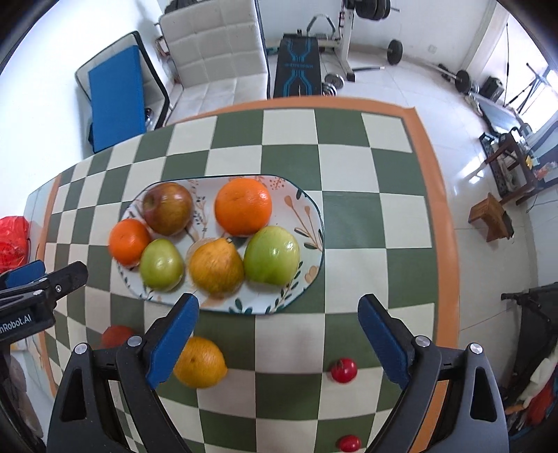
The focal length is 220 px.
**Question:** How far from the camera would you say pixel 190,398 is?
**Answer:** ~8.4in

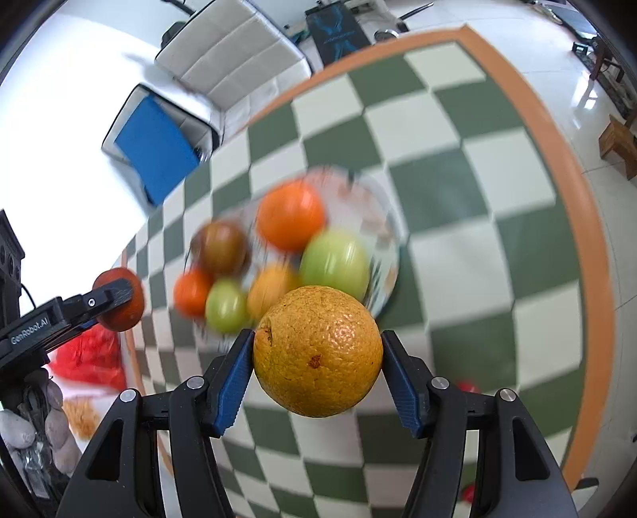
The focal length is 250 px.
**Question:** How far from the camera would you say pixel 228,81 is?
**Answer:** ~26.5in

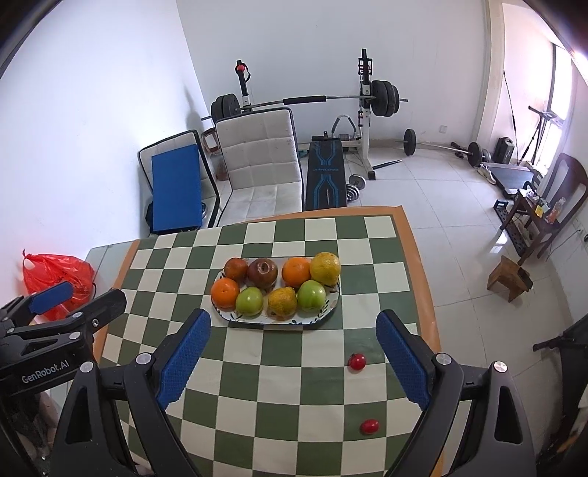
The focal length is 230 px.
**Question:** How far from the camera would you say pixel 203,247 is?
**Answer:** ~23.4in

